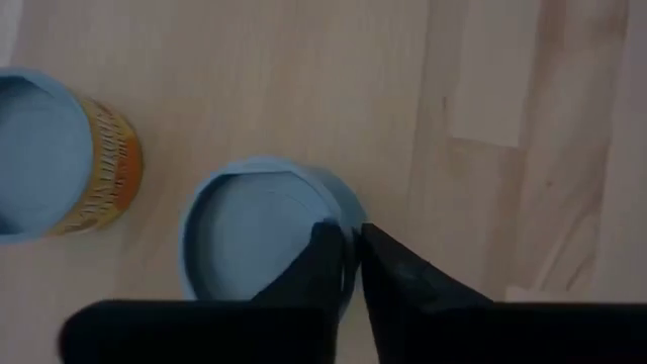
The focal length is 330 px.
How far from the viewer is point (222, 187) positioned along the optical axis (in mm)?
117

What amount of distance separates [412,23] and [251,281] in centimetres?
13.7

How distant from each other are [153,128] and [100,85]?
3.7cm

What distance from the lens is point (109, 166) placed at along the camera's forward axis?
0.134m

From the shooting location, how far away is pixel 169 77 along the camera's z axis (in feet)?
0.520

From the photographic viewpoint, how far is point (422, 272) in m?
0.071

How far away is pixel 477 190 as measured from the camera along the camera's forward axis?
0.191 meters

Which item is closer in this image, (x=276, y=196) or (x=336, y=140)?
(x=276, y=196)

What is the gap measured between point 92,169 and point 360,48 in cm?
12.6

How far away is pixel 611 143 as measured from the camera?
19.2cm

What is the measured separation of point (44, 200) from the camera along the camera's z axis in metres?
0.124

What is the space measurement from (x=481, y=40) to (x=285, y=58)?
0.125 metres

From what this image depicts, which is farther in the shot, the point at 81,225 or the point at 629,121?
the point at 629,121

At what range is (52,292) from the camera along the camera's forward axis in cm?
15.3

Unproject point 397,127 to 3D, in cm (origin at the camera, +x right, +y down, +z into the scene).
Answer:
(3.4, -2.7, 15.2)

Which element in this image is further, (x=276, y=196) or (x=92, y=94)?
(x=92, y=94)

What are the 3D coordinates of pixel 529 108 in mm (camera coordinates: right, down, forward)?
(122, -46, 194)

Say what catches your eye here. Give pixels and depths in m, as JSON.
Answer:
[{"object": "teal can", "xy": [265, 228], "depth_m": 0.114}]
